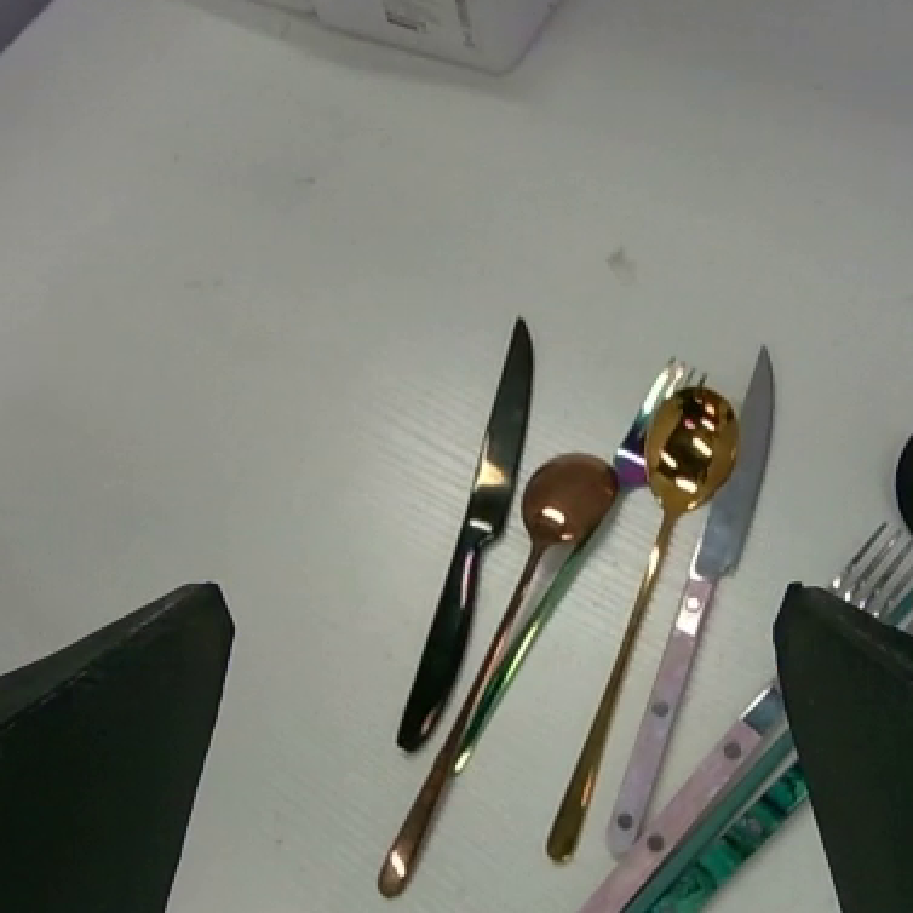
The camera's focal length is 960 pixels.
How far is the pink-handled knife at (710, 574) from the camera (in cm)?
41.8
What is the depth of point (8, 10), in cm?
67.8
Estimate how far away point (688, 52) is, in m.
0.539
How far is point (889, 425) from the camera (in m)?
0.422
